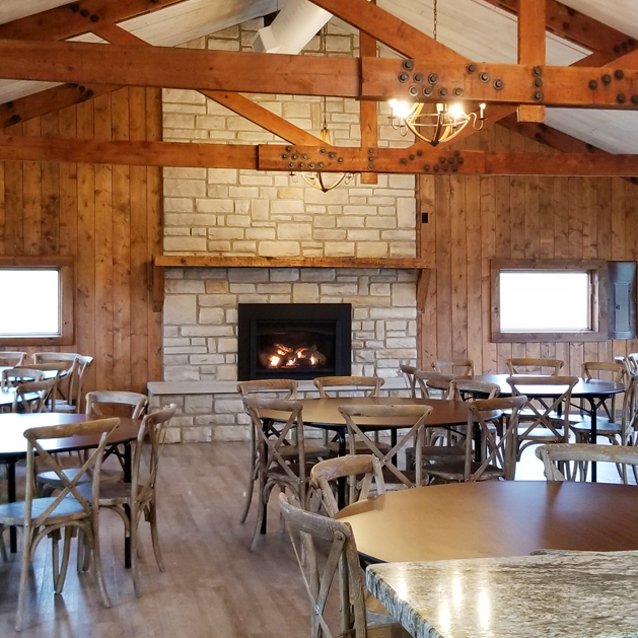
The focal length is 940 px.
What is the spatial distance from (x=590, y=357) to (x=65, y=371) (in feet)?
20.8

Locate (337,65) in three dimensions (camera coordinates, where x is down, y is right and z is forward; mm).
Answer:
(-1371, 98, 5104)

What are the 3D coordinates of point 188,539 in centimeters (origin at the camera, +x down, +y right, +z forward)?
(132, -78, 563)

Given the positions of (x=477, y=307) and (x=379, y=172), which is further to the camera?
(x=477, y=307)

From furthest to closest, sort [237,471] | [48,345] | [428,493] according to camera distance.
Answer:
[48,345]
[237,471]
[428,493]

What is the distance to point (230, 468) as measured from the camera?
8025 millimetres

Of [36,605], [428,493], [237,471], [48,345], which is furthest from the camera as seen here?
[48,345]

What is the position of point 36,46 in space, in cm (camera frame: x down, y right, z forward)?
(-134, -139, 462)

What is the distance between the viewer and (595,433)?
22.0ft

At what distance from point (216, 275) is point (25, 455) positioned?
5.68 meters

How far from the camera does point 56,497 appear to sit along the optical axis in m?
4.34

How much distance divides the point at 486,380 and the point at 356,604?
503 cm

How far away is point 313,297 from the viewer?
393 inches

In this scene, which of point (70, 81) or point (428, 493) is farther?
point (70, 81)

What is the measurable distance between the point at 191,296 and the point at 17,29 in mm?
3521

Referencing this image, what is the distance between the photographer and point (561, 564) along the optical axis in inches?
57.7

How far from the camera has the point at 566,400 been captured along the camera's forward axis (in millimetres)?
6201

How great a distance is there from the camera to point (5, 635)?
398 centimetres

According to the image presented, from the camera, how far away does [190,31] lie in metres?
9.47

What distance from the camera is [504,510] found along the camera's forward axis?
3.09m

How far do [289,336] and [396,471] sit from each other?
5.42m

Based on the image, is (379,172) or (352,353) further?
(352,353)

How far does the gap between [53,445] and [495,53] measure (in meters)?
7.11
